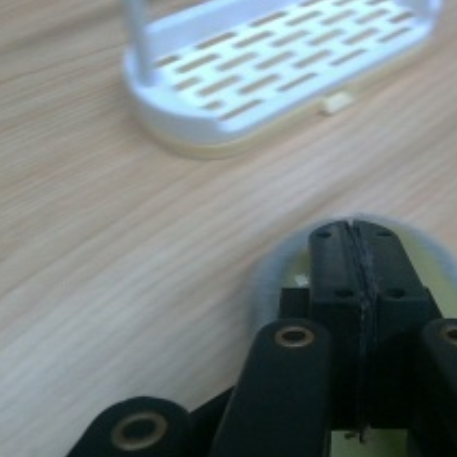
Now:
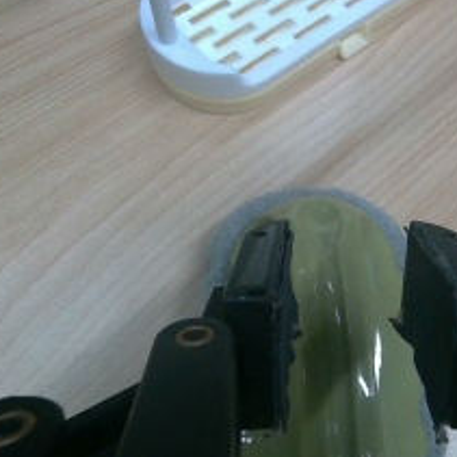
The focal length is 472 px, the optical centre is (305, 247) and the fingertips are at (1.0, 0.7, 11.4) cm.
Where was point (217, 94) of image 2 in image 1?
[196, 138]
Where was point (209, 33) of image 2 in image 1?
[193, 82]
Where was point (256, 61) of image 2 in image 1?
[239, 110]
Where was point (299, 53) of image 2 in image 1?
[282, 104]
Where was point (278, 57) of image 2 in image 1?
[261, 107]
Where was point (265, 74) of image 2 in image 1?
[246, 122]
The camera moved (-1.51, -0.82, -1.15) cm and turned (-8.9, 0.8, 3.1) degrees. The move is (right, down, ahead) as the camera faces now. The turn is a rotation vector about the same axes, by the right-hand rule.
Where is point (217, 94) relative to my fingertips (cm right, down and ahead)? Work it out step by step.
In image 1: (196, 138)
Lens distortion: small
Without the rotation = (196, 138) rotated by (8.9, -0.8, -3.1) degrees = (175, 63)
Parallax in x = 175 − 217 = -42 px
Pixels from centre = 175 − 305 = -130 px
Depth = (focal length × move right − pixels from centre × move ahead) ÷ parallax = (472 × (-1.51) − (-130) × (-1.15)) ÷ (-42) = (-712.72 − 149.5) ÷ (-42) = -862.22 ÷ (-42) = 20.5 cm
Right of the camera = (x − centre x) × depth ÷ focal length = (217 − 305) × 20.5 ÷ 472 = -3.8 cm
Down from the camera = (y − centre y) × depth ÷ focal length = (94 − 247) × 20.5 ÷ 472 = -6.6 cm
Offset = (right, down, depth) − fingertips = (-3.8, -6.6, 20.5) − (1.0, 0.7, 11.4) = (-4.8, -7.3, 9.1) cm
Between the fingers? no
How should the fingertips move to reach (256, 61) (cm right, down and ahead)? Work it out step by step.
In image 1: (239, 110)
Lens distortion: small
Without the rotation = (239, 110) rotated by (8.9, -0.8, -3.1) degrees = (218, 30)
Parallax in x = 218 − 256 = -38 px
Pixels from centre = 218 − 305 = -87 px
Depth = (focal length × move right − pixels from centre × move ahead) ÷ parallax = (472 × (-1.51) − (-87) × (-1.15)) ÷ (-38) = (-712.72 − 100.05) ÷ (-38) = -812.77 ÷ (-38) = 21.4 cm
Right of the camera = (x − centre x) × depth ÷ focal length = (256 − 305) × 21.4 ÷ 472 = -2.2 cm
Down from the camera = (y − centre y) × depth ÷ focal length = (61 − 247) × 21.4 ÷ 472 = -8.4 cm
Offset = (right, down, depth) − fingertips = (-2.2, -8.4, 21.4) − (1.0, 0.7, 11.4) = (-3.2, -9.1, 10.0) cm
Between the fingers? no
